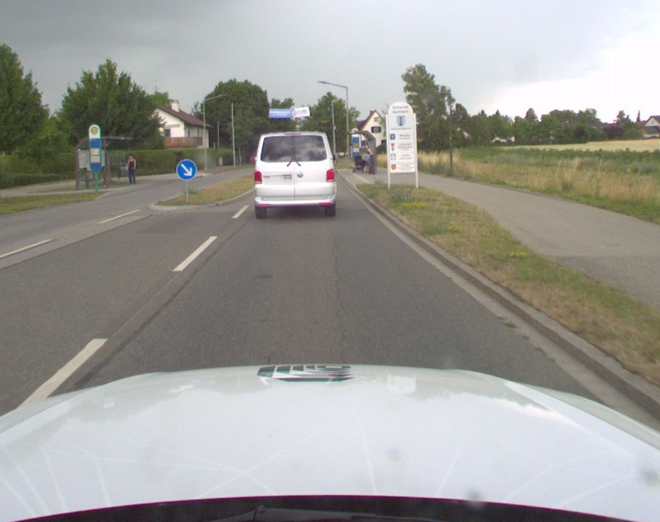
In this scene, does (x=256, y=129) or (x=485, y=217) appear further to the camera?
(x=256, y=129)

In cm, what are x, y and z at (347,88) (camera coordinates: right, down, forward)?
(123, -1221, 3991)

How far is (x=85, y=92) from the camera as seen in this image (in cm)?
3001

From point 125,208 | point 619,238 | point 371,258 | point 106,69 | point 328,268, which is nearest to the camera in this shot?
point 328,268

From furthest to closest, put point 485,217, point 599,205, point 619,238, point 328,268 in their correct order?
point 599,205
point 485,217
point 619,238
point 328,268

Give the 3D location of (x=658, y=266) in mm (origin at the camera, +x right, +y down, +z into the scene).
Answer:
(3847, 12, 7113)

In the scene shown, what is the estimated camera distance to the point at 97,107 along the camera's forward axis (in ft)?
97.9

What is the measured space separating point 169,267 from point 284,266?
154 centimetres

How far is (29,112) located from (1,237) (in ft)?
41.8

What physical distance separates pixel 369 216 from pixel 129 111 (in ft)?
76.9

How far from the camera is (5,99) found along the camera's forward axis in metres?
20.6

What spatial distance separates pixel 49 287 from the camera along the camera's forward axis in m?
6.68

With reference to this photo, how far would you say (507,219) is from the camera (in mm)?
11392

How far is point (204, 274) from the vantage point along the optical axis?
731 cm

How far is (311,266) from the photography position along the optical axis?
7.64m

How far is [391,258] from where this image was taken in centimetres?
822

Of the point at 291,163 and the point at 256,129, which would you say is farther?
the point at 256,129

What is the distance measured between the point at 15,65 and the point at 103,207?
9.57m

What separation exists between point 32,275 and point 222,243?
3.14 metres

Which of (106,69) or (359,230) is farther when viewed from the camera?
(106,69)

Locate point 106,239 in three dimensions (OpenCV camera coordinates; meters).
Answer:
(-4.07, -0.38, 10.26)

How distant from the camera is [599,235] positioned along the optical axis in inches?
371

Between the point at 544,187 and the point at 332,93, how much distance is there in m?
60.7
